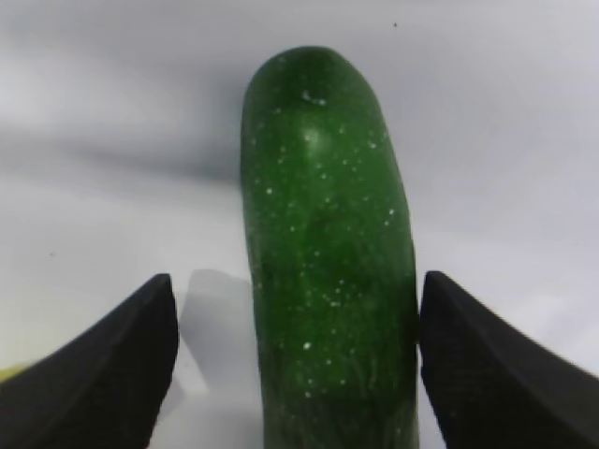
<question>sideways + vertical offset from gripper axis to the cucumber at (323, 215)
Measure in millimeters.</question>
<answer>Right 6 mm, up 31 mm.</answer>
